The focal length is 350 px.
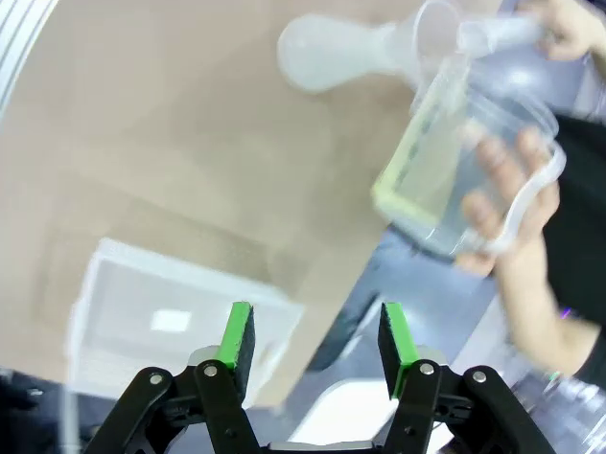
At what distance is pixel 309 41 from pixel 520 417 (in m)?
0.386

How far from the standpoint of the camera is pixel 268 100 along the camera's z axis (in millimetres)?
418

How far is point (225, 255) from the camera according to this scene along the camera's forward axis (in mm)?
468

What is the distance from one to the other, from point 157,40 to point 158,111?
83 millimetres

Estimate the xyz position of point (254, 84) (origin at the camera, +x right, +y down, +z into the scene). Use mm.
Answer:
(-59, -175, 403)

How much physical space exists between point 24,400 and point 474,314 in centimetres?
328.7

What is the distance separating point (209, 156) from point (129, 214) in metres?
0.120

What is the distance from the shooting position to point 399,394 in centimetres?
10.6

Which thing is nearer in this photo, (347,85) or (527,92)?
(347,85)

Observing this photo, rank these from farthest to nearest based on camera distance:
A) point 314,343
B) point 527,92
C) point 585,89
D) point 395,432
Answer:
point 585,89
point 527,92
point 314,343
point 395,432

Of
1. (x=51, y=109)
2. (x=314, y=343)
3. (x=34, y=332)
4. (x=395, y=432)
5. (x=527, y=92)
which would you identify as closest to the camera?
(x=395, y=432)

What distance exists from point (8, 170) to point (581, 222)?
0.738 metres

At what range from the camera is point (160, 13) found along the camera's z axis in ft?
1.040

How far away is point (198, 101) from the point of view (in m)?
0.378

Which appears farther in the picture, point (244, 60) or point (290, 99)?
point (290, 99)

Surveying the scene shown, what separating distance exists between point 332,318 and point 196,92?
0.437m

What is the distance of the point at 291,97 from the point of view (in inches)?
16.94

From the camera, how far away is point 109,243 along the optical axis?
1.222 ft

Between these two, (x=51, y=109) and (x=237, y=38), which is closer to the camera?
(x=51, y=109)

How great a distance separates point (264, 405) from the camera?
0.617 m

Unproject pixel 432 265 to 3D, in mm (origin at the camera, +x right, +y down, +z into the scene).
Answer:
(851, 252, 2176)

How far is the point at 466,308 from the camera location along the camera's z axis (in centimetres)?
265.8

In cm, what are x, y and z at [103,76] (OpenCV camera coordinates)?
(-21.8, -16.6, 31.4)
